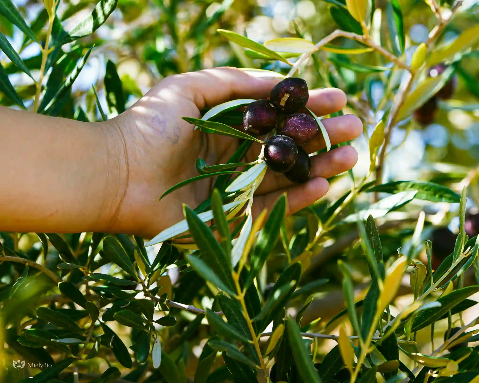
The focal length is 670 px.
> Quick question, how long is the olive cluster at pixel <286, 128>?
2.2in
> Can I get the width of the olive fruit at pixel <300, 128>?
0.7in
> What would you say the width of the olive cluster at pixel <286, 128> is?
1.5in
> How wide does the hand have to open to take the dark purple olive at pixel <290, 95>?
0.7in
> The olive fruit at pixel <300, 128> is how far from the camera?
14.7in
